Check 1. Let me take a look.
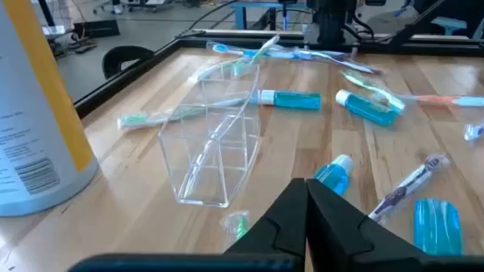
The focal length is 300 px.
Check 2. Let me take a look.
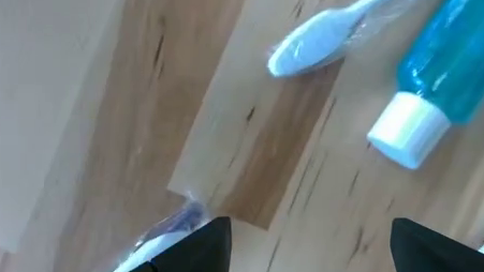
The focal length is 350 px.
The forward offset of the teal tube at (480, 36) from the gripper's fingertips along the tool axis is 36 millimetres.
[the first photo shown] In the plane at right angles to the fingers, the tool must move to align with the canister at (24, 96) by 217 millimetres left and 10 millimetres up.
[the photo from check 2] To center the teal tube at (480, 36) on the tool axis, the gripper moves 62 millimetres right and 61 millimetres up.
